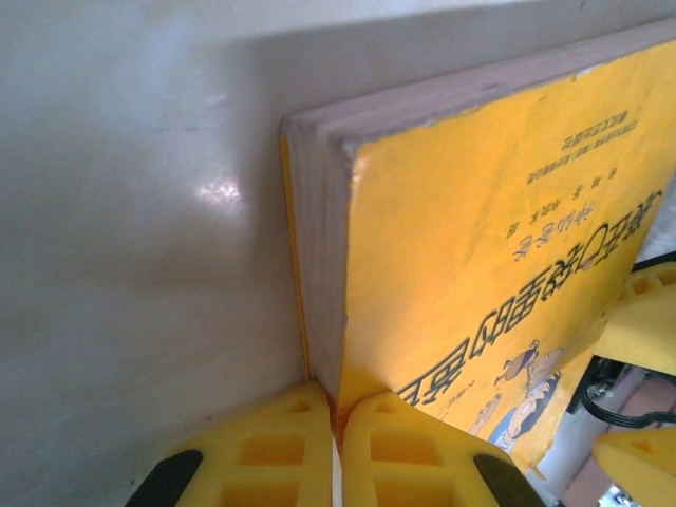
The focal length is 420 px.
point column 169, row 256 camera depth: 5.6 centimeters.
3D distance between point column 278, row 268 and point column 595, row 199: 8.8 centimeters.
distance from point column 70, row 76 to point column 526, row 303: 11.1 centimeters.
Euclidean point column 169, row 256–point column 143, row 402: 2.6 centimeters.
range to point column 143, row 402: 6.5 centimeters.
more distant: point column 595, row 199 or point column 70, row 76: Point column 595, row 199.
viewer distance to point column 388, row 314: 7.2 centimeters.
